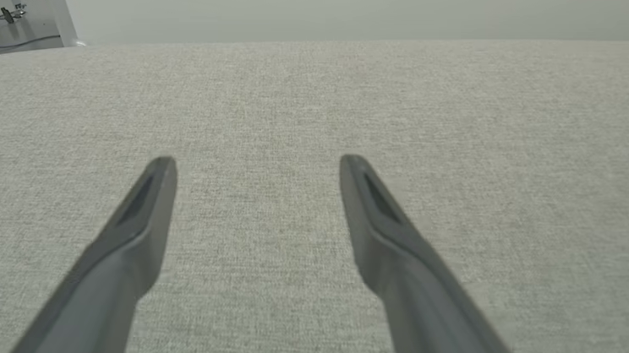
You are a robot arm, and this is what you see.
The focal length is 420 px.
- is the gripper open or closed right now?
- The gripper is open, with a clear gap between its two fingers.
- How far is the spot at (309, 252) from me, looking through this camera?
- The camera's distance to the spot at (309, 252) comes out to 18.6 cm.
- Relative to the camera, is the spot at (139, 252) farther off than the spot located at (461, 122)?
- no
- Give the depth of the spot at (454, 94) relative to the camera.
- The distance between the lens and the spot at (454, 94) is 28.5 cm.
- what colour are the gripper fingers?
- The gripper fingers are dark grey.
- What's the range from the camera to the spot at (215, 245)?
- The depth of the spot at (215, 245) is 18.5 cm.
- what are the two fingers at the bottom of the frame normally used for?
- Grasping and holding objects.
